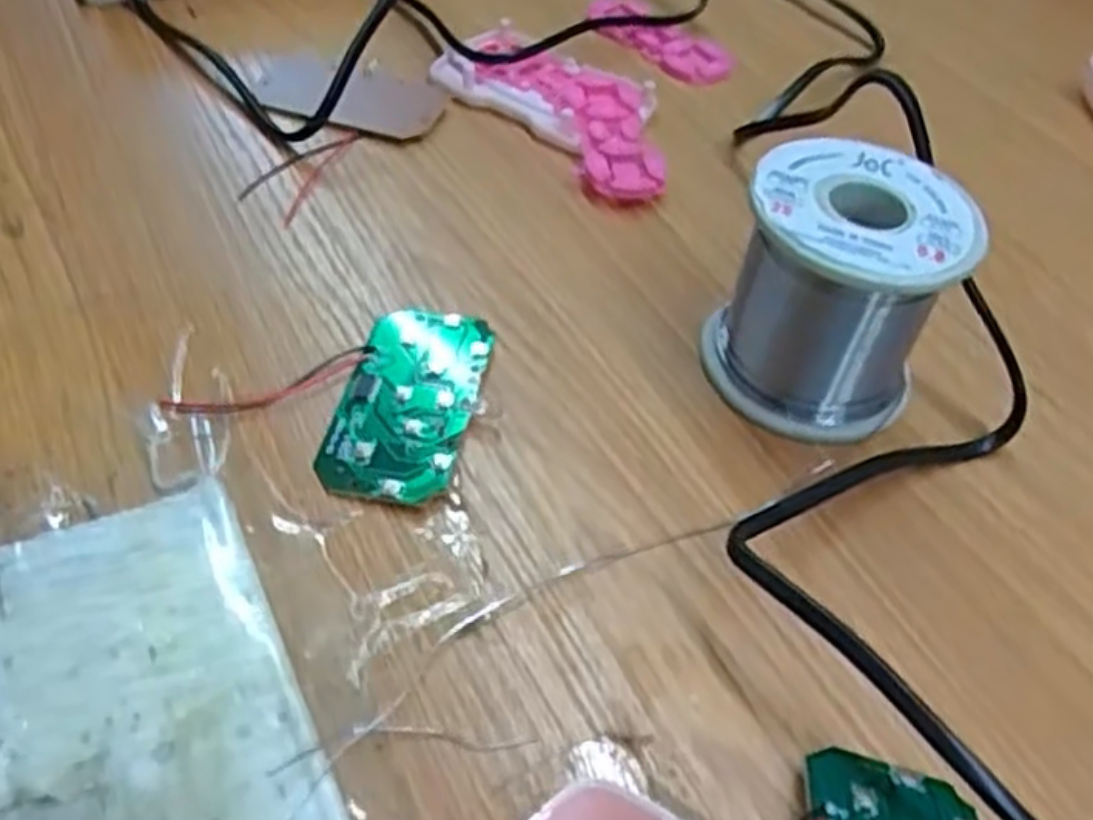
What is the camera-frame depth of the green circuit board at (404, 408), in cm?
30.7
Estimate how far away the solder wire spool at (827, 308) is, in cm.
31.0
